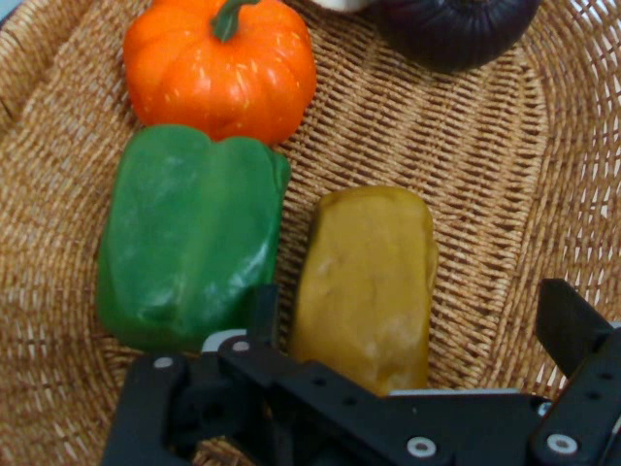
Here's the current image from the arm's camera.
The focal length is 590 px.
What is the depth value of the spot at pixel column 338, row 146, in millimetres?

It's roughly 284 mm from the lens.

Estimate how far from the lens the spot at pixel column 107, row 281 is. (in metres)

The camera is 0.191 m from the spot at pixel column 107, row 281.

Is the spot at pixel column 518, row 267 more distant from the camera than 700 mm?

no

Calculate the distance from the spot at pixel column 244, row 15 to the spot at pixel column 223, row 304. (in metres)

Approximately 0.124 m.

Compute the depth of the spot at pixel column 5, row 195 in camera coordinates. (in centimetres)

Maybe 22.5 cm.

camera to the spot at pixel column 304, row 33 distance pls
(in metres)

Around 0.254 m.

